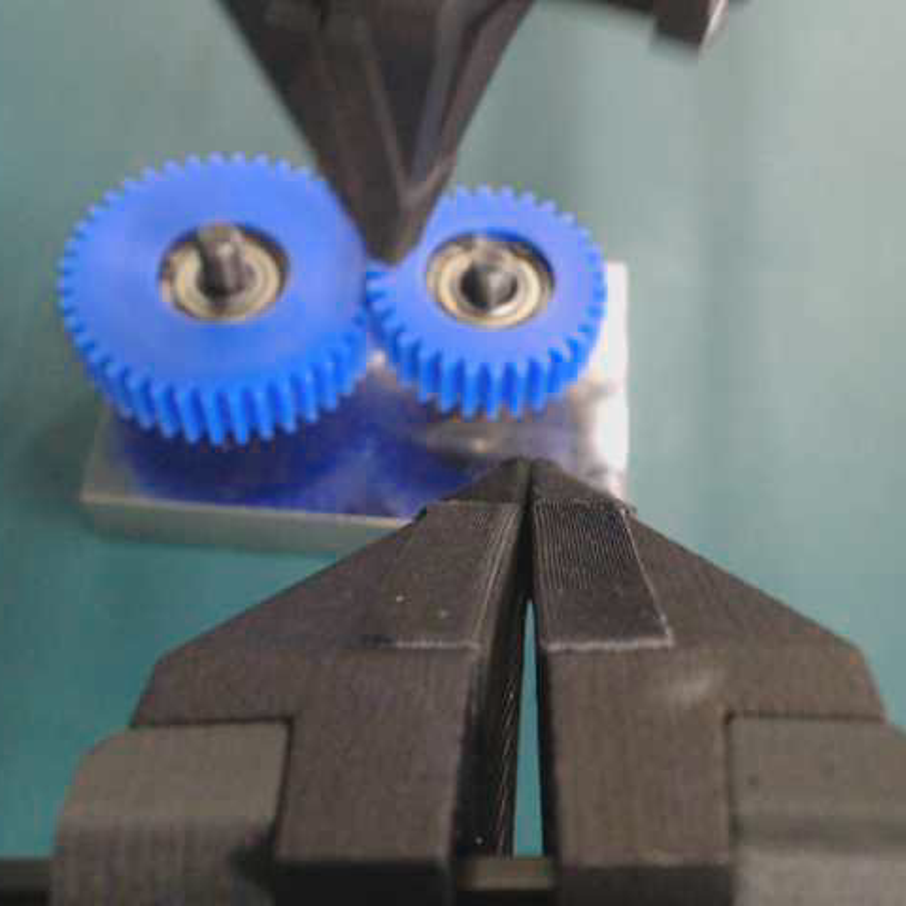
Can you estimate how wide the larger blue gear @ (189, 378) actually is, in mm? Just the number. 75
